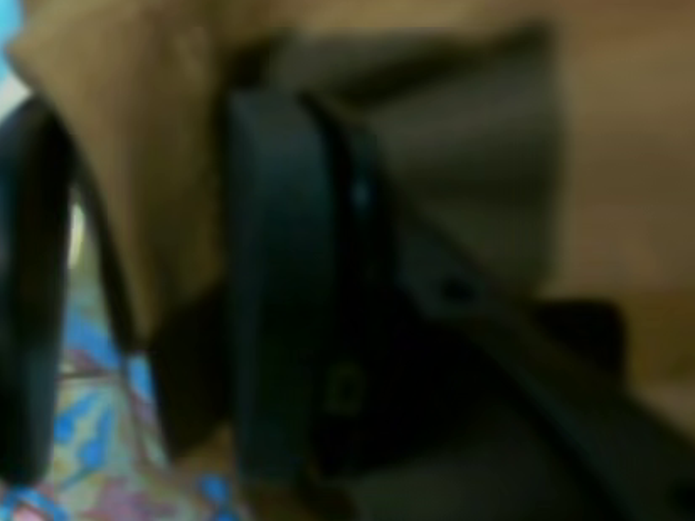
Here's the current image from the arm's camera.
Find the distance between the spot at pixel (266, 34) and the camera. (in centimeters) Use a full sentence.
From the viewpoint of this photo, the spot at pixel (266, 34) is 12.5 centimeters away.
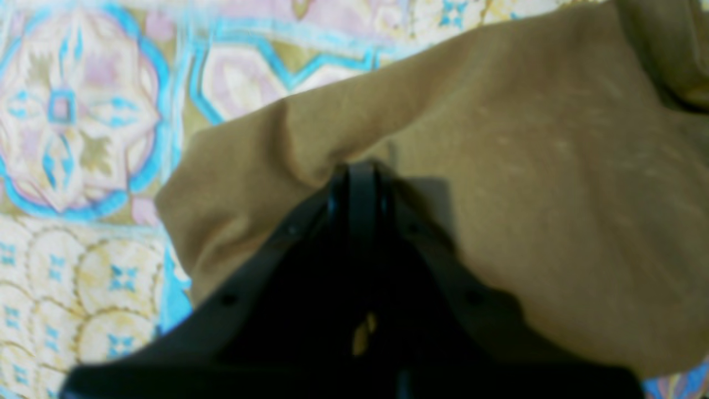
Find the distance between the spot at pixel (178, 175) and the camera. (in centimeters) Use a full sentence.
From the viewpoint of this photo, the spot at pixel (178, 175) is 11.0 centimeters away.
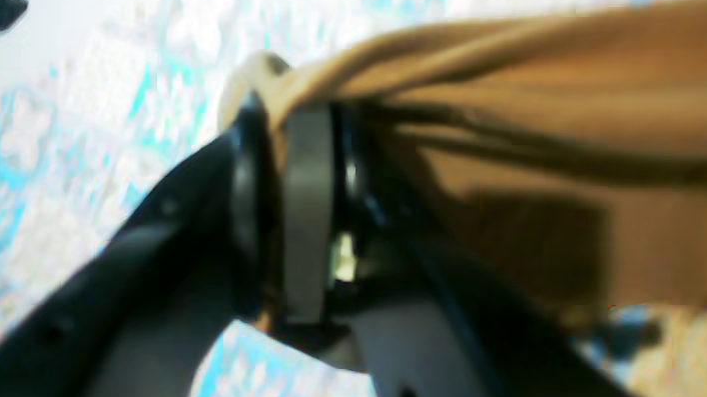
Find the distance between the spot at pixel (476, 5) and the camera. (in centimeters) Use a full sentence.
From the viewpoint of this photo, the spot at pixel (476, 5) is 40.4 centimeters away.
